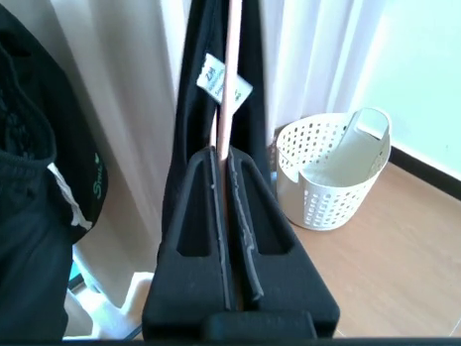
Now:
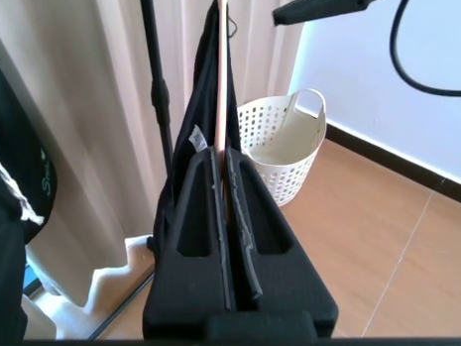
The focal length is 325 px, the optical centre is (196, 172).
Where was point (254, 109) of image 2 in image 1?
[310, 125]
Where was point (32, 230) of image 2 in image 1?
[80, 231]
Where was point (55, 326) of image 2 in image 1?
[92, 325]
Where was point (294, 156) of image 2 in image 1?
[352, 178]
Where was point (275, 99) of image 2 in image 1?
[334, 116]
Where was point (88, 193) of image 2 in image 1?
[136, 199]
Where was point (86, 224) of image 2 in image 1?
[132, 228]
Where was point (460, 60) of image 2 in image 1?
out of view
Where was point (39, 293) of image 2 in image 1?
[81, 289]
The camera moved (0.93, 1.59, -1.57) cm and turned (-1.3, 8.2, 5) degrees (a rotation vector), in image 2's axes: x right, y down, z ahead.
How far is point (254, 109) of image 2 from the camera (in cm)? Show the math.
Match in image 1: (310, 125)
Lens distortion: small
Corrected for the turn = (310, 125) rotated by (1.3, -8.2, -5) degrees = (256, 112)
Parallax in y = 112 − 109 = 3 px, too small to triangulate
Depth ≈ 137.5 cm
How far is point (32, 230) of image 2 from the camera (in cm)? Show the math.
Match in image 1: (80, 231)
Lens distortion: small
Corrected for the turn = (80, 231) rotated by (1.3, -8.2, -5) degrees = (31, 239)
Parallax in y = 239 − 230 = 9 px, too small to triangulate
Depth ≈ 51.3 cm
